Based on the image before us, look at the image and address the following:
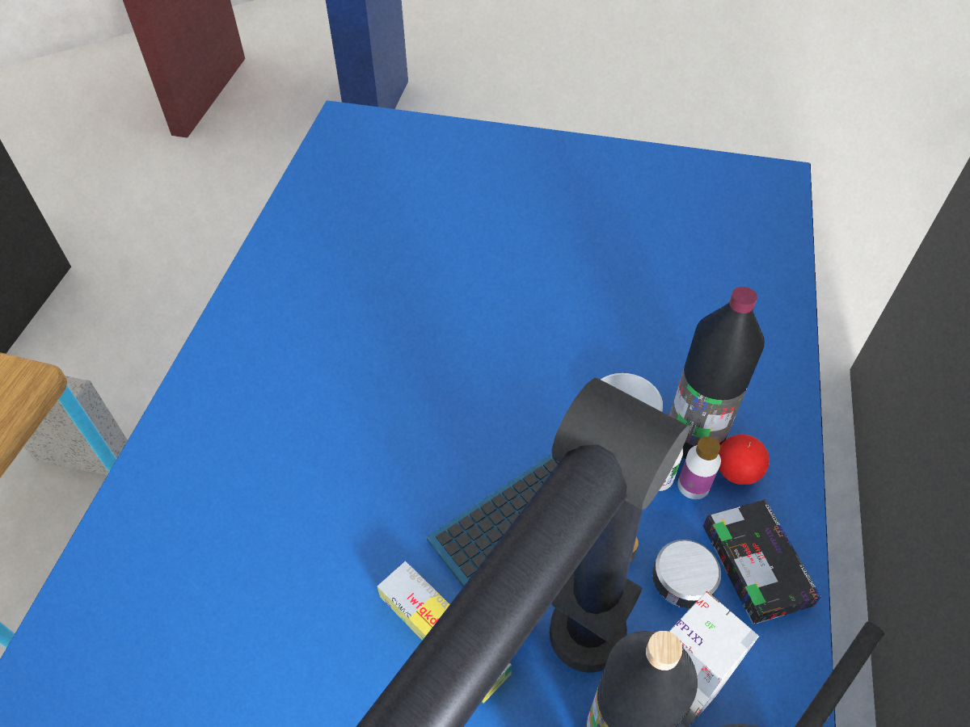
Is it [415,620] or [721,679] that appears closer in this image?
[721,679]

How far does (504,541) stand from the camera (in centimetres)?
57.2

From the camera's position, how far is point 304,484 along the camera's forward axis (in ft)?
3.89

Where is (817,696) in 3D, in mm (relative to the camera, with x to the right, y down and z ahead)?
(368, 369, 903)

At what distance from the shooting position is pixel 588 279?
1.44m

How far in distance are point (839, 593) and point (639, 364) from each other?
0.80 meters

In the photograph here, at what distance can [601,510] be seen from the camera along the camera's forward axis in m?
0.58

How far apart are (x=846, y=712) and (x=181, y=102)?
8.181 feet

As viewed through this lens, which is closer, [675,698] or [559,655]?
[675,698]

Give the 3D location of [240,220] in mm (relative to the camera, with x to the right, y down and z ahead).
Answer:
(-734, -429, 2454)

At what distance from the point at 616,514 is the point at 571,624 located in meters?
0.37

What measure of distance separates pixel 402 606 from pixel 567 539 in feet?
1.74

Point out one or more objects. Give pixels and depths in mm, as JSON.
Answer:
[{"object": "box", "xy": [761, 561], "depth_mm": 1075}]

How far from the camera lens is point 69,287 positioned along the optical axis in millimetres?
2284

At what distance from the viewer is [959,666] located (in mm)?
1284

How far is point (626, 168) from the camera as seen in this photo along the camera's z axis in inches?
64.37

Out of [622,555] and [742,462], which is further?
[742,462]

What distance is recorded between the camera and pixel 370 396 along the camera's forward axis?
1.28 metres
